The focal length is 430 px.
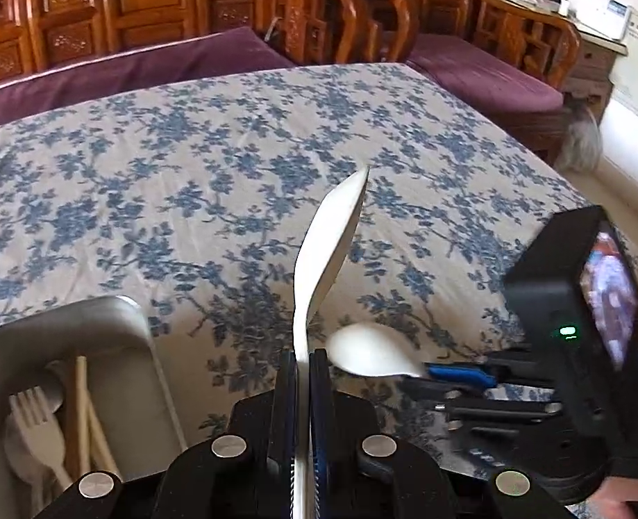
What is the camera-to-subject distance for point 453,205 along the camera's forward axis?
0.43m

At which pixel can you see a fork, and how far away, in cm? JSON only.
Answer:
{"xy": [30, 409], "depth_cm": 20.0}

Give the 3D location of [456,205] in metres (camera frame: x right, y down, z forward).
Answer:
(0.146, -0.057, 0.435)

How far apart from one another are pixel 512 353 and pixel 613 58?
1780 mm

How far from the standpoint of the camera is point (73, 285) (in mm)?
305

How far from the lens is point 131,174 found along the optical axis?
41.6cm

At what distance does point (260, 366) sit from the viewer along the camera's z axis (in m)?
0.28

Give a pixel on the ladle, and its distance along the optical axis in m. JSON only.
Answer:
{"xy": [366, 350], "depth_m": 0.269}

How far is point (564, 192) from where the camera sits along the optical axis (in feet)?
1.62

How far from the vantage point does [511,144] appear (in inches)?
22.11

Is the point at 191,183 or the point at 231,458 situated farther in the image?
the point at 191,183

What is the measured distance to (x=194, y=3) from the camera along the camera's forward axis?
103.7 cm

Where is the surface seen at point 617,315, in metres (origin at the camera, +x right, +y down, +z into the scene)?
(0.122, 0.023, 0.143)

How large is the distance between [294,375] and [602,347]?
112 mm

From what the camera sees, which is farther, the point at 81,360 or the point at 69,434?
the point at 81,360

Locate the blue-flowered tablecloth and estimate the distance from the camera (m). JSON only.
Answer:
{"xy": [165, 173], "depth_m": 0.421}

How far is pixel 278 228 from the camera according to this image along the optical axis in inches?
14.85

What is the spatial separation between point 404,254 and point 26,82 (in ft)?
3.50

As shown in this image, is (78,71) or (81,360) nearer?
(81,360)

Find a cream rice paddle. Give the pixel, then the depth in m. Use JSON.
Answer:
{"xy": [328, 249], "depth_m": 0.127}

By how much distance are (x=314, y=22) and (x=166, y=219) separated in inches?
28.43
